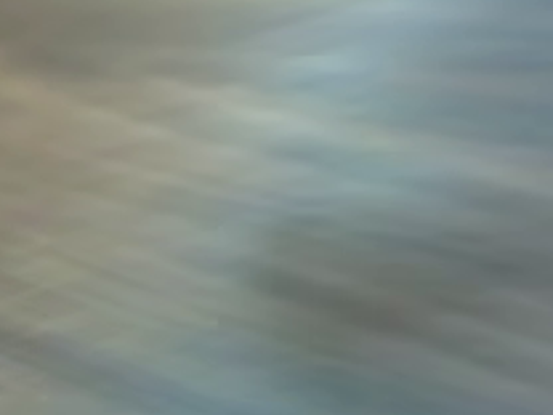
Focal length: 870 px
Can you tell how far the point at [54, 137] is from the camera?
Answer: Around 21.7 centimetres.
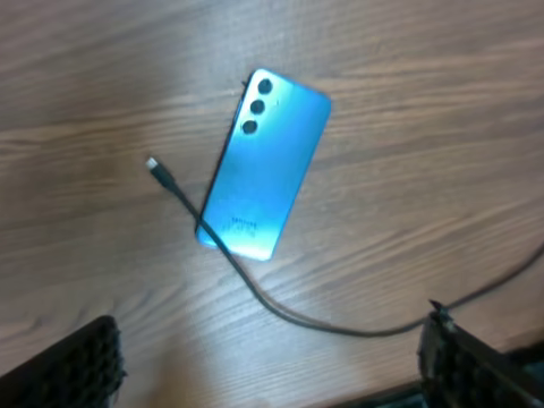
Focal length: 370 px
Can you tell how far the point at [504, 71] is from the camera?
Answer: Around 35.6 centimetres.
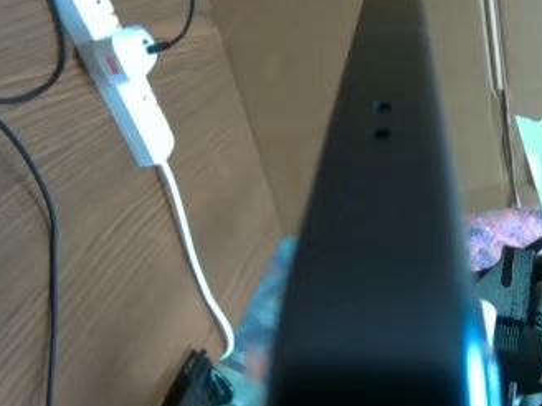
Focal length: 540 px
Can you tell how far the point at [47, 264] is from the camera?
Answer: Around 51.4 centimetres.
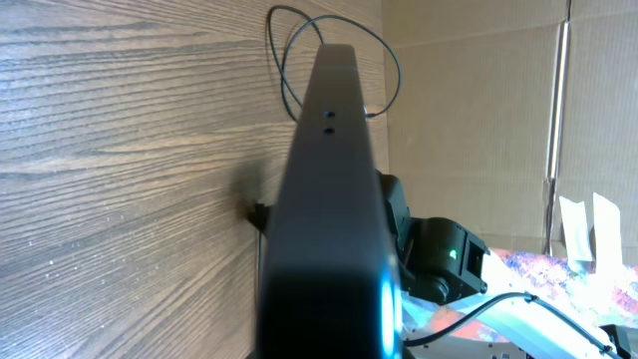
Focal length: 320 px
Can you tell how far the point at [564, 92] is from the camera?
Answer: Around 78.5 centimetres.
